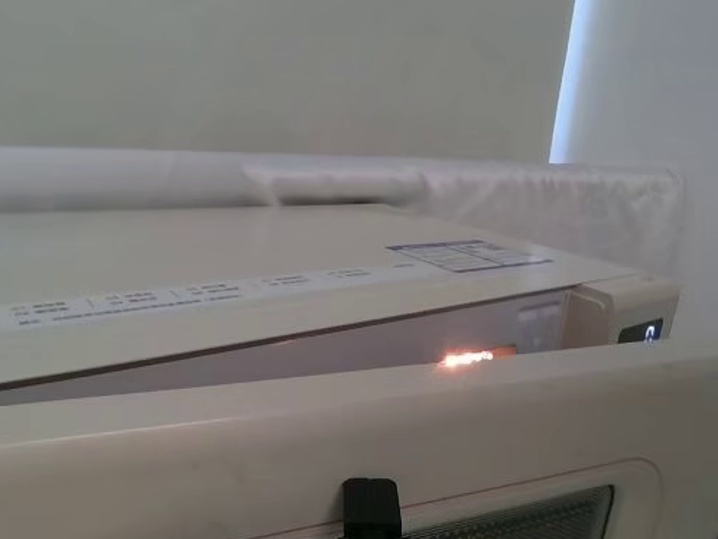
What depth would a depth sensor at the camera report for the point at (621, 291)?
about 31.8cm
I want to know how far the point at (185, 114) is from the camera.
about 56.2cm
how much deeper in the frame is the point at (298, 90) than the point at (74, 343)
about 45.1cm
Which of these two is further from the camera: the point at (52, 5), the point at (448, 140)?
the point at (448, 140)
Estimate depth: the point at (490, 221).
about 68.2cm
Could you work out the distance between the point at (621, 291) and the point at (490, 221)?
about 37.0cm
